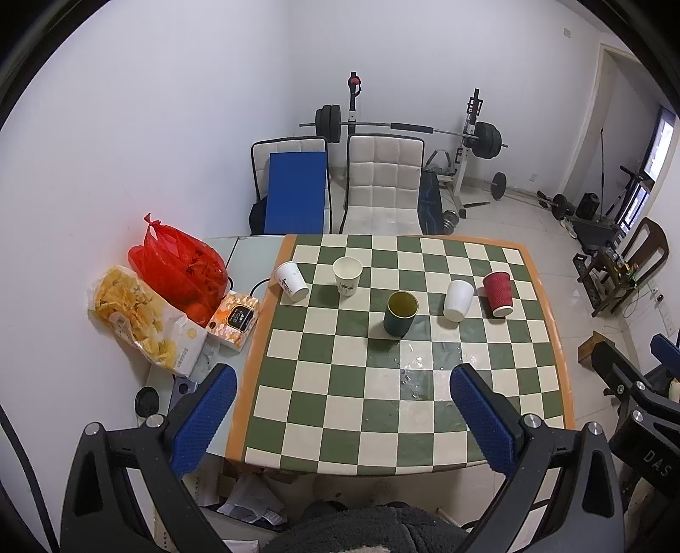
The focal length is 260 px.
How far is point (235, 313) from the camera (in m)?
0.615
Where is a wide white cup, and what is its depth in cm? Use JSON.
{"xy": [348, 269], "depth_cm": 66.6}
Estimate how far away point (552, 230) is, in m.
2.031
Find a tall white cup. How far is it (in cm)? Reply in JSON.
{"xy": [289, 275], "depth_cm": 67.2}
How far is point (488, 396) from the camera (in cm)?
8.3
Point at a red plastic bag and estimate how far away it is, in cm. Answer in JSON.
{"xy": [175, 263], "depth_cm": 53.8}
